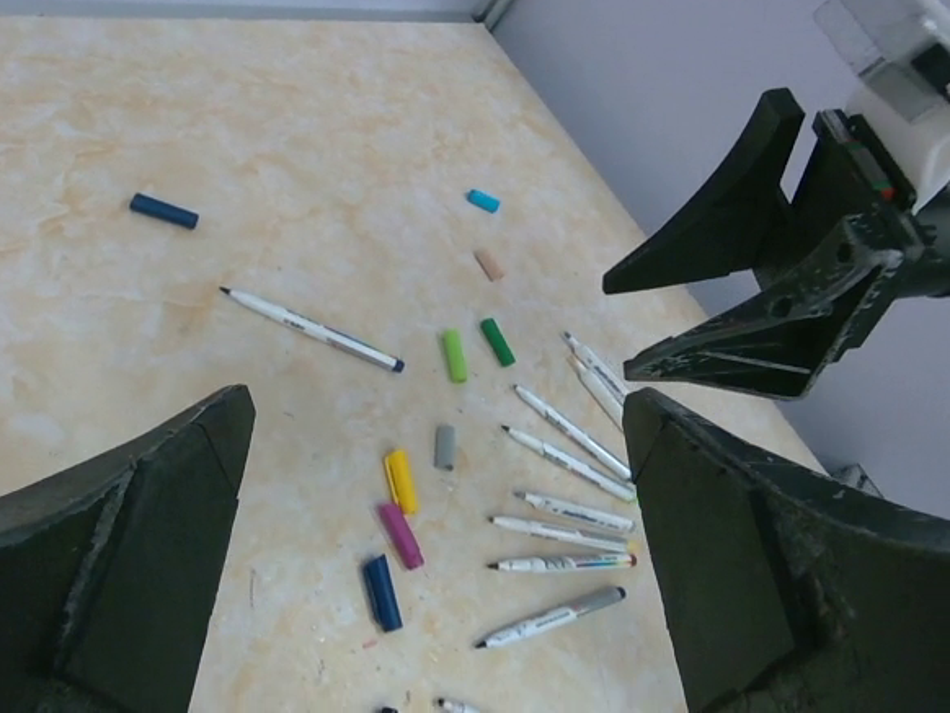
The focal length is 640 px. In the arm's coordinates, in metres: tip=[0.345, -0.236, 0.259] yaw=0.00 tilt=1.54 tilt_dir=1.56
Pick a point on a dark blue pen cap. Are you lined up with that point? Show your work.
Dark blue pen cap: at (374, 573)
Spot straight below the gripper: (214, 623)
Error right in the picture ≈ 0.083 m
Error up in the picture ≈ 0.036 m
Picture right, in the arm's axes = (cos(yaw), sin(yaw)) = (cos(0.00), sin(0.00)) = (1.000, 0.000)
Picture up, in the arm's axes = (-sin(yaw), cos(yaw)) = (0.000, 1.000)
Move = error right × picture right + error up × picture up = 0.083 × (1.000, 0.000) + 0.036 × (0.000, 1.000) = (0.083, 0.036) m
Goal = tip + move = (0.345, -0.236) + (0.083, 0.036) = (0.428, -0.200) m
Distance to move = √(0.083² + 0.036²) = 0.090 m
Lined up (within 0.02 m)? 0.090 ≥ 0.02, so no
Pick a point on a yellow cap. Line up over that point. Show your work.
Yellow cap: at (397, 467)
Spot straight below the gripper: (214, 623)
Error right in the picture ≈ 0.092 m
Error up in the picture ≈ 0.104 m
Picture right, in the arm's axes = (cos(yaw), sin(yaw)) = (cos(0.00), sin(0.00)) = (1.000, 0.000)
Picture up, in the arm's axes = (-sin(yaw), cos(yaw)) = (0.000, 1.000)
Move = error right × picture right + error up × picture up = 0.092 × (1.000, 0.000) + 0.104 × (0.000, 1.000) = (0.092, 0.104) m
Goal = tip + move = (0.345, -0.236) + (0.092, 0.104) = (0.437, -0.132) m
Distance to move = √(0.092² + 0.104²) = 0.139 m
Already lined up (within 0.02 m)? 0.139 ≥ 0.02, so no
